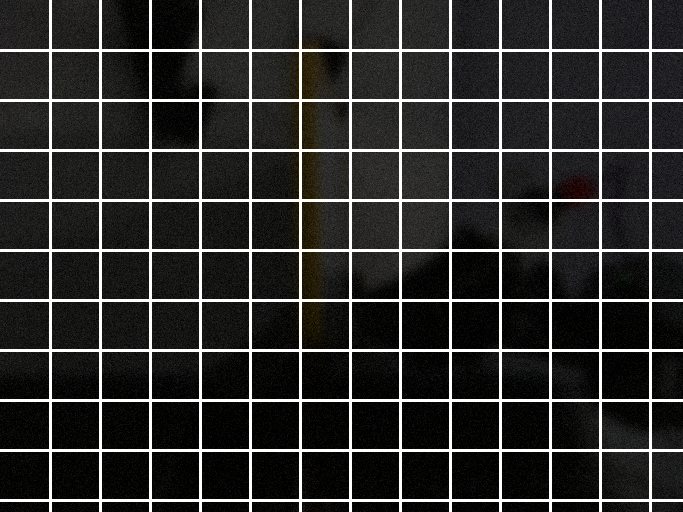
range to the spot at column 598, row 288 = 30.1 centimeters
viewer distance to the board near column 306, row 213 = 9.8 centimeters
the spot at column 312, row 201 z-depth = 9.7 centimeters
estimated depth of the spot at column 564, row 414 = 3.1 centimeters
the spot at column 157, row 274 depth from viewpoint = 22.4 centimeters
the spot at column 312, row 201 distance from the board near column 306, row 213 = 0.3 centimeters
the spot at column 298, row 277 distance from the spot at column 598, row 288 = 28.2 centimeters
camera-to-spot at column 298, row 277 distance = 10.3 centimeters
